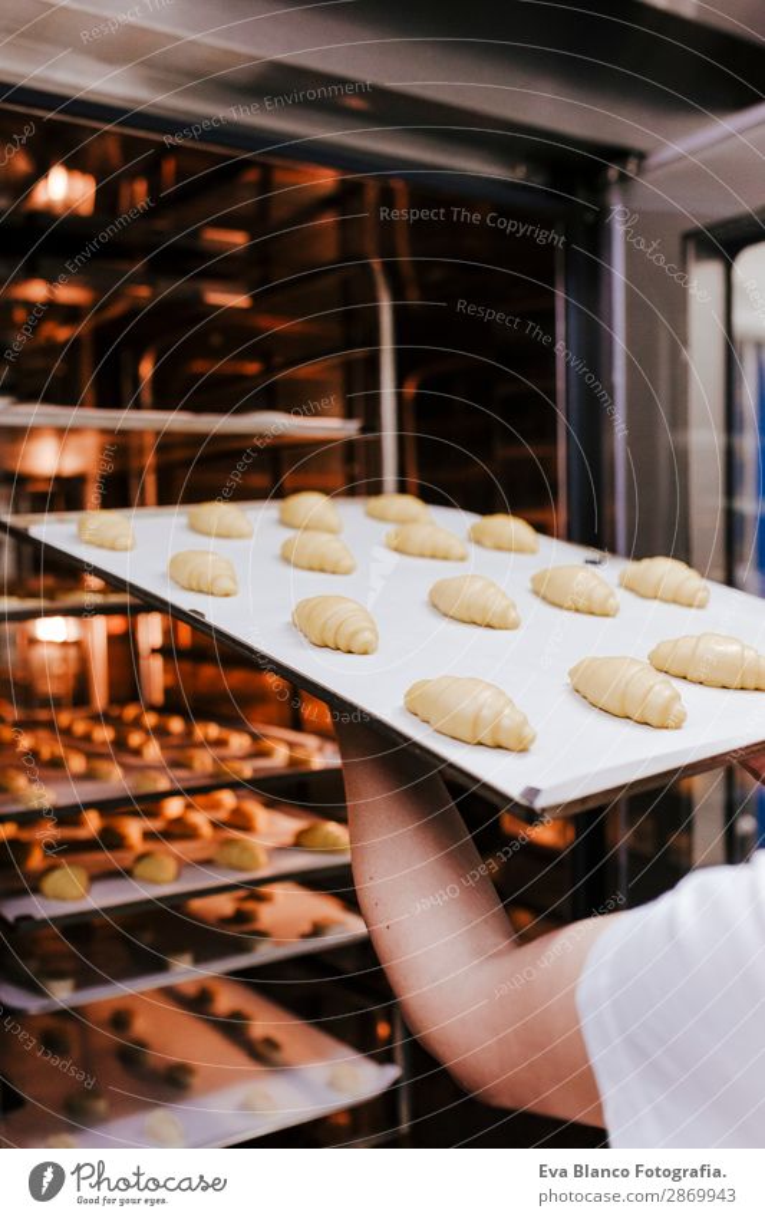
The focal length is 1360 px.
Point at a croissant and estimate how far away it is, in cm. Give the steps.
Position in the image: (470, 712)
Edges: (408, 689), (536, 734)
Span in pixels = √((536 − 408)² + (734 − 689)²) = 136 px
Actual span ≈ 10.0 cm
Depth = focal length × actual span / span in pixels = 1360 × 10.0 / 136 = 100.0 cm
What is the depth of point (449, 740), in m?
1.007
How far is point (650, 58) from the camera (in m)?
1.420
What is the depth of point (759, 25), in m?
1.356
